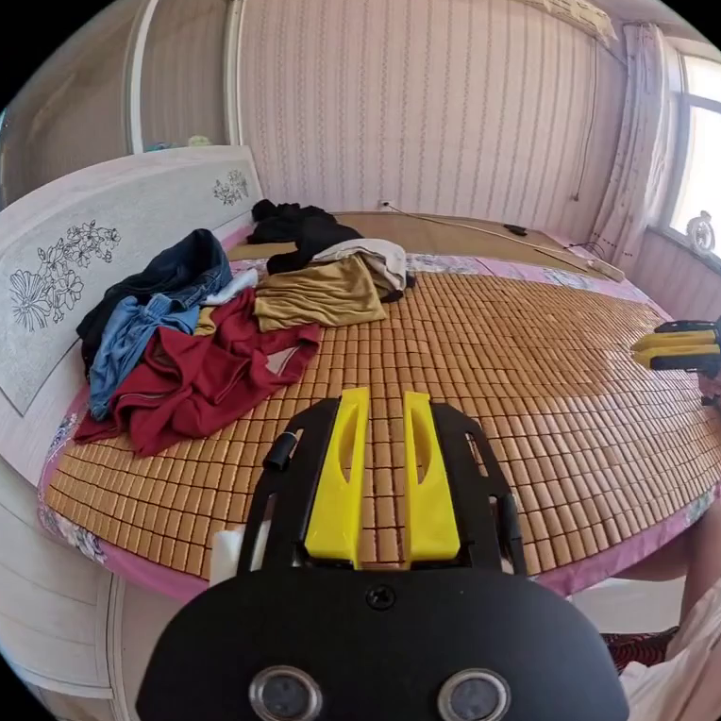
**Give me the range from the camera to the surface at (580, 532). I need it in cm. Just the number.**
21.0

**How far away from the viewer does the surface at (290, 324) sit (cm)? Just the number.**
55.2

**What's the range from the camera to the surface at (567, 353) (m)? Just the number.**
0.480

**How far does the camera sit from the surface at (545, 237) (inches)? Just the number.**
52.6

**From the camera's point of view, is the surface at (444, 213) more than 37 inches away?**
yes

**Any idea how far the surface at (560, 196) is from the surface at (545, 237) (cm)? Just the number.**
46.4

